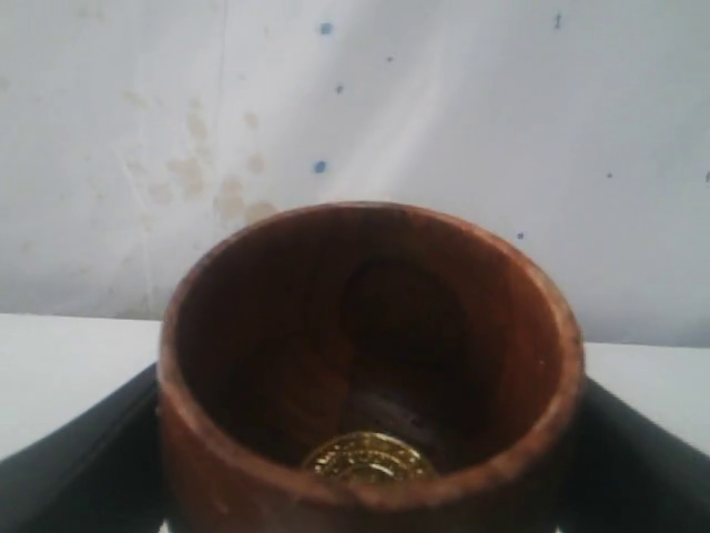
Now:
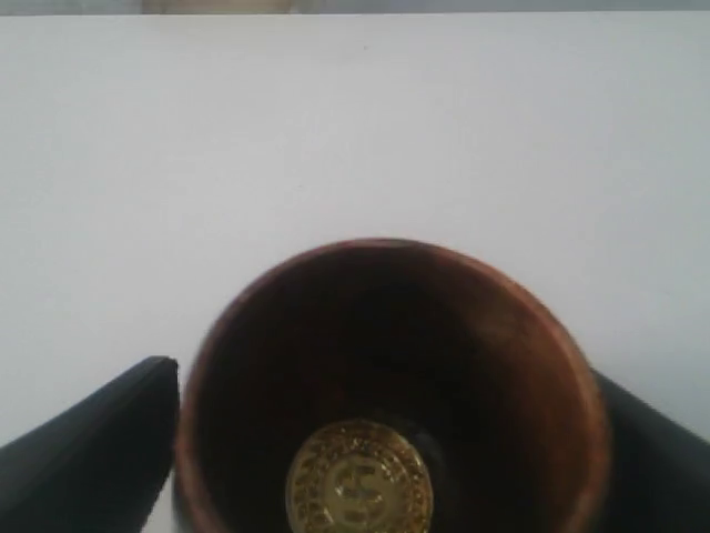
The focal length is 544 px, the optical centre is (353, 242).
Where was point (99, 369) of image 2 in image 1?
out of view
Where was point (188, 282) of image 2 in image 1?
out of view
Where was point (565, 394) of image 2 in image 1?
on the gripper
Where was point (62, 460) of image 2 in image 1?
on the gripper
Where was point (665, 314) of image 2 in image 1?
out of view
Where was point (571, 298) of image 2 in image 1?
out of view
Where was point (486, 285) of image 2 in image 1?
moved
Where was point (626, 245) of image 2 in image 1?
out of view
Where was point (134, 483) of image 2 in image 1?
on the gripper
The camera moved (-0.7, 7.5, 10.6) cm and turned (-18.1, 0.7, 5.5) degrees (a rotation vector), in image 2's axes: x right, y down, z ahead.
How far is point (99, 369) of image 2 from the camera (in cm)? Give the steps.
Same point in image 1: out of view, so can't triangulate
Depth by eye ≈ 17.0 cm
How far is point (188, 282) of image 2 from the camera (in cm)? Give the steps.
Same point in image 1: out of view, so can't triangulate
Depth by eye ≈ 19.8 cm
